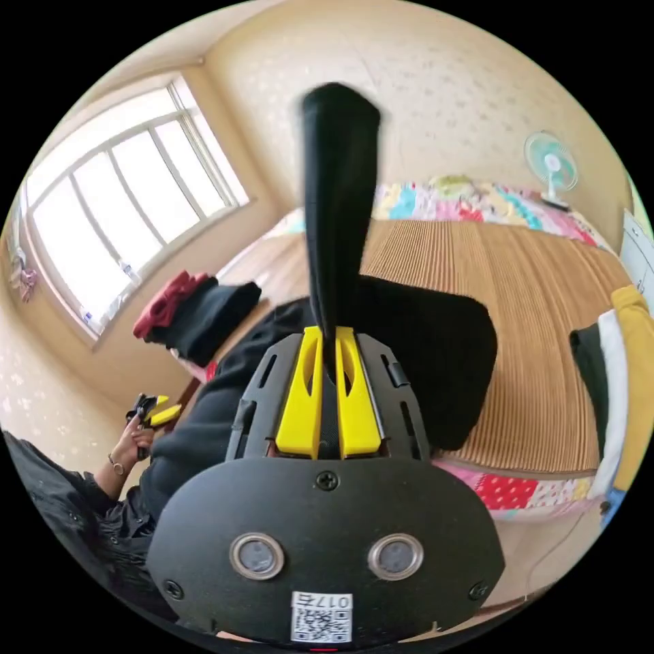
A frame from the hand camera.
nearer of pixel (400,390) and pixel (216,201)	pixel (400,390)
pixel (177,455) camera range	0.2 m
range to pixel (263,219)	1.6 m
